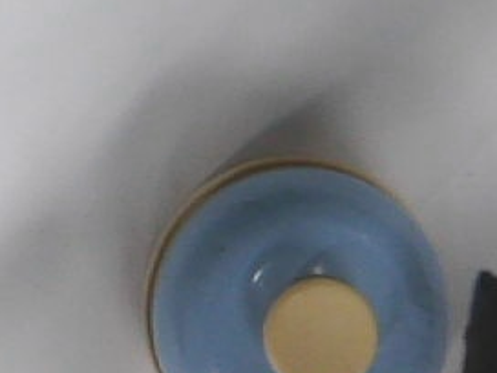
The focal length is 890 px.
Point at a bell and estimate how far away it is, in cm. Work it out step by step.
Location: (296, 319)
Opposite edges: (148, 314), (446, 314)
Apparent size = 446 - 148 = 298 px
True size ≈ 5.6 cm
Depth = focal length * true size / apparent size = 890 * 5.6 / 298 = 16.7 cm
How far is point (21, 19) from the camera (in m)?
0.197
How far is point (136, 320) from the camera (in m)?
0.197
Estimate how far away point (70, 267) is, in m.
0.196
